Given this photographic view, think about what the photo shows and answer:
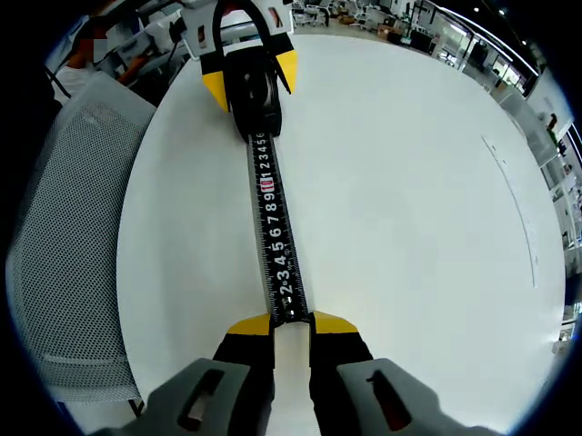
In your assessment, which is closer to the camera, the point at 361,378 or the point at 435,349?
the point at 361,378

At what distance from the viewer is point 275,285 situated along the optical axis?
0.12 meters

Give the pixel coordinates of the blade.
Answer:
[274,228]

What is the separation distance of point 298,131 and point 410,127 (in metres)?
0.15

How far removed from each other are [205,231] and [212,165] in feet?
0.22

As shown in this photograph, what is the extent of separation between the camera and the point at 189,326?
124 millimetres

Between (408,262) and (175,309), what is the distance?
0.20m

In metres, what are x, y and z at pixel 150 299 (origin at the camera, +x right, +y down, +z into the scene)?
(-0.131, 0.068, 0.130)

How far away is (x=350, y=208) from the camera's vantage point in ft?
0.51

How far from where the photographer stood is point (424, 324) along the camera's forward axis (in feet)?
0.39

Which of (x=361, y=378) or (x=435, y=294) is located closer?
(x=361, y=378)

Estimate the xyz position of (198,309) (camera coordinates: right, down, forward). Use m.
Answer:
(-0.076, 0.067, 0.129)

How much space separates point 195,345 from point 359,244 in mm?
158

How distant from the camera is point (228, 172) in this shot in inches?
6.66

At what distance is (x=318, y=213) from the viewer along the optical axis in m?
0.15

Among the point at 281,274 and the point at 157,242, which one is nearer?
the point at 281,274

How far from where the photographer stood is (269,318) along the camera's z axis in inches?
3.83

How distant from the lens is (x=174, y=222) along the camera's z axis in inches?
6.06
